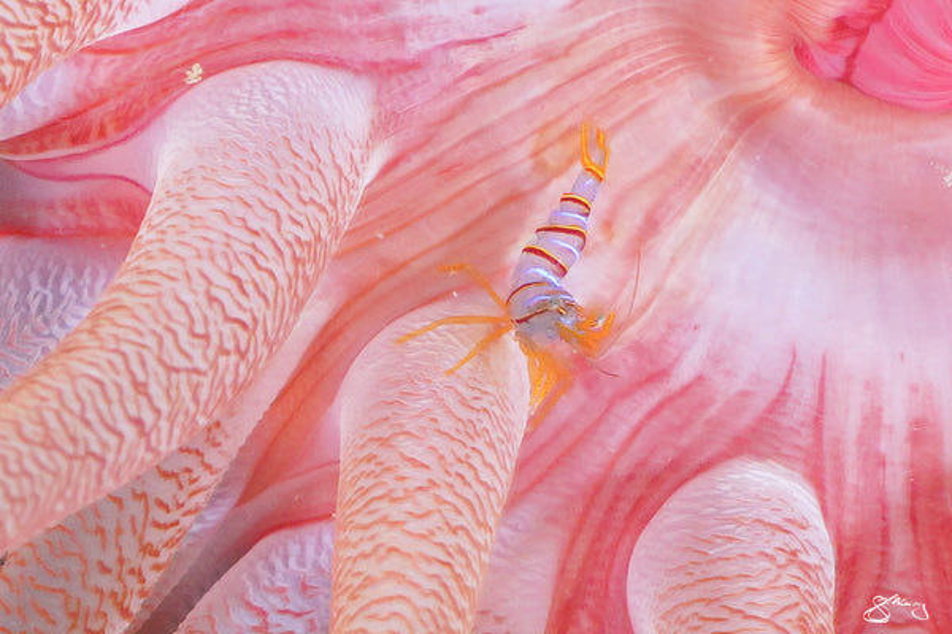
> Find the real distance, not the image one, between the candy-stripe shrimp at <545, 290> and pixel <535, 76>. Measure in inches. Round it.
1 inch
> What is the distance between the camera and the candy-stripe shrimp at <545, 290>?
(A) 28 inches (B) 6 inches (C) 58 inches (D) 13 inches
(B)
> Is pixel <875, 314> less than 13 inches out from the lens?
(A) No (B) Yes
(B)
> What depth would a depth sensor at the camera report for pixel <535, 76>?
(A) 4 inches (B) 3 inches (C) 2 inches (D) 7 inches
(D)
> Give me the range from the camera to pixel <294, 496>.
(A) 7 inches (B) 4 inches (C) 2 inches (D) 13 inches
(A)
